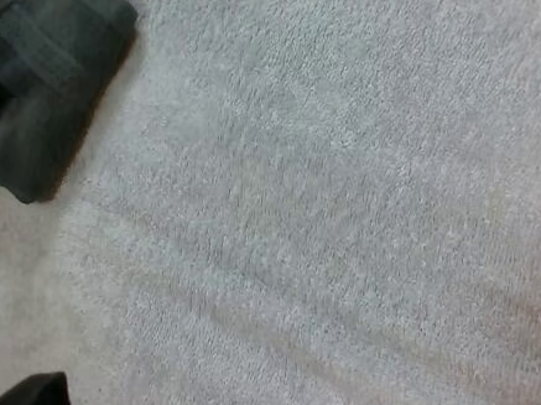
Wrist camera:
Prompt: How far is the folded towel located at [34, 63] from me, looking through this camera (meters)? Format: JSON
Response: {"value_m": 0.497}

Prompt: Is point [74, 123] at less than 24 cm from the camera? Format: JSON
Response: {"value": false}

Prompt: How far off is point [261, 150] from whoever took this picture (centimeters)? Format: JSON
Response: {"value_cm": 43.6}

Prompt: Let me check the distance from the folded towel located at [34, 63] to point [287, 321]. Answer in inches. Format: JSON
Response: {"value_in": 9.5}

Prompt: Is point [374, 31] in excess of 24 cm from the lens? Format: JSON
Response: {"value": true}

